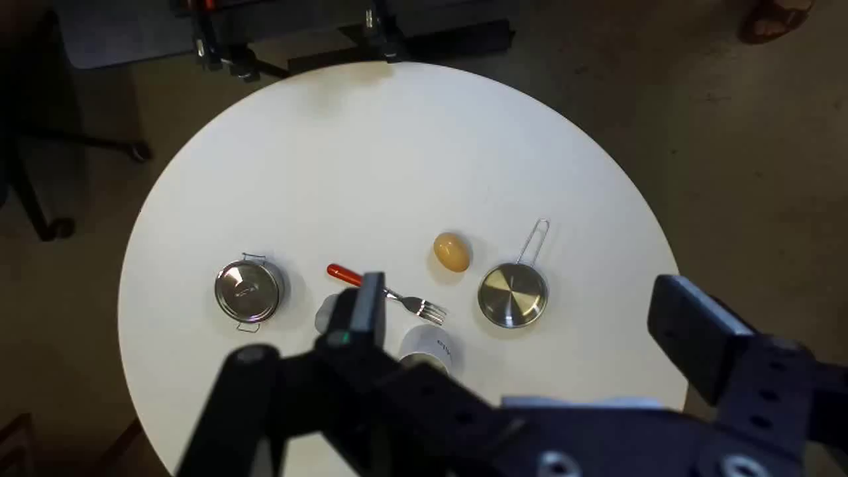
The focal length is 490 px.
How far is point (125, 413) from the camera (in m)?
1.906
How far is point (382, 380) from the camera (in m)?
0.096
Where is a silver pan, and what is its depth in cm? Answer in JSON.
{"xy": [512, 295], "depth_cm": 69.8}
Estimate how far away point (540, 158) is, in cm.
67.9
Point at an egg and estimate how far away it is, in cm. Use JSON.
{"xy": [451, 252], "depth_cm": 67.5}
